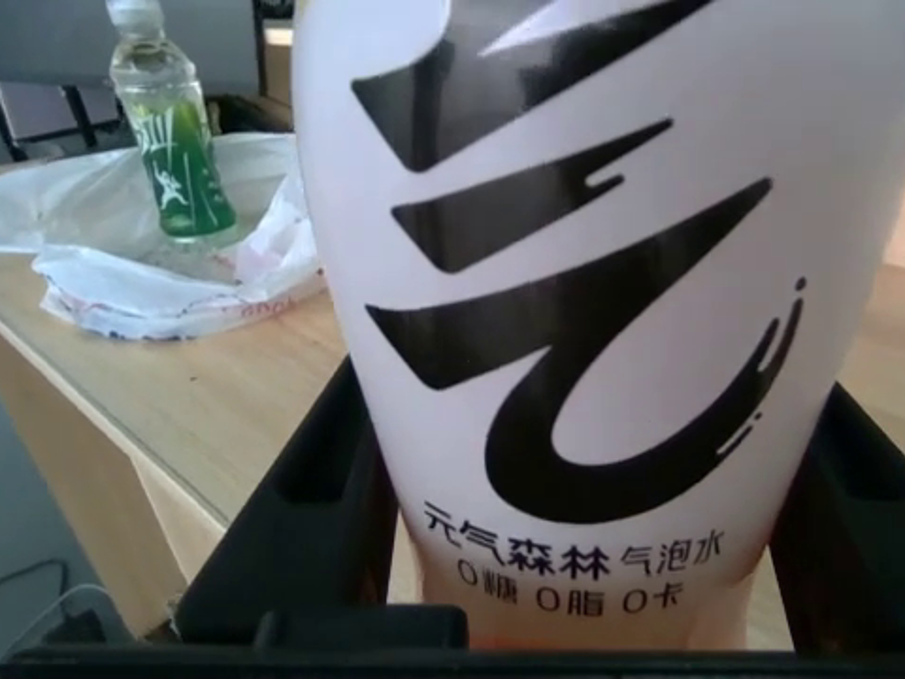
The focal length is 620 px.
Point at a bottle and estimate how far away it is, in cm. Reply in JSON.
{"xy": [608, 246], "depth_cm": 5.5}
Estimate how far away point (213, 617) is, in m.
0.07
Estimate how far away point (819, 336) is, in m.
0.07
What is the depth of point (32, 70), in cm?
90.2
